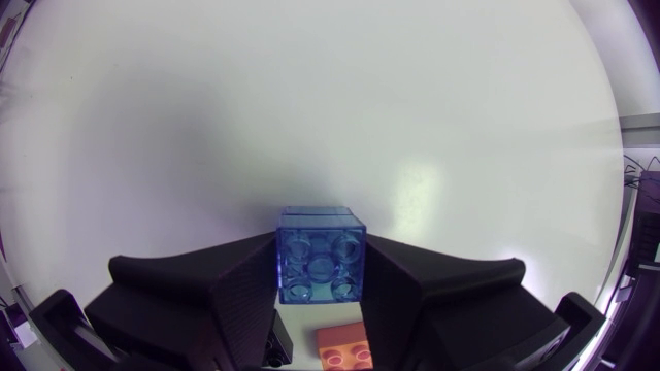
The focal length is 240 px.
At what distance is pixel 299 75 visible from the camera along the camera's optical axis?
0.377 feet

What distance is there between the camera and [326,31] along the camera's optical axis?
11.5 centimetres

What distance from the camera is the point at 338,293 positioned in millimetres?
83

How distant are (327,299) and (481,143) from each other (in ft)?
0.410

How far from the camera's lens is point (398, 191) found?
119mm

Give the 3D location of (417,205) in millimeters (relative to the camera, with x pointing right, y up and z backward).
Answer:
(52, -18, -120)

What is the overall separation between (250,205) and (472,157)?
131 mm

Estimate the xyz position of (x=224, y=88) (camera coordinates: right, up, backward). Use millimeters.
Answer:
(-52, 46, -113)

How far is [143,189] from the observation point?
0.111 metres

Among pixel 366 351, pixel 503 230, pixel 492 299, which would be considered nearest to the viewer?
pixel 492 299

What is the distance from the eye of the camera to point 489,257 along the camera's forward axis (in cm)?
12.5

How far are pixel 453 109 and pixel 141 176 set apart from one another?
0.190 m

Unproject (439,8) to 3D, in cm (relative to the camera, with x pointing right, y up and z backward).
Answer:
(8.3, 11.5, -11.8)

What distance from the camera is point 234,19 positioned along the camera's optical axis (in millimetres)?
112

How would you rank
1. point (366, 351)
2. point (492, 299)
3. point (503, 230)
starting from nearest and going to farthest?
point (492, 299) → point (366, 351) → point (503, 230)

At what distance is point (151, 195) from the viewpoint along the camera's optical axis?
4.39 inches

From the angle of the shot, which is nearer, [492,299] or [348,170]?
[492,299]

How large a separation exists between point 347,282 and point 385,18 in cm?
14.3

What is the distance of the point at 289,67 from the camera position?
11.4cm

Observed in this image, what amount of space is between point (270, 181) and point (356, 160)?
44 millimetres

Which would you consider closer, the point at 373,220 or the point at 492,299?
the point at 492,299

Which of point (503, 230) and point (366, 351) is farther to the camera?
point (503, 230)

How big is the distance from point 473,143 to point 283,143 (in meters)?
0.113
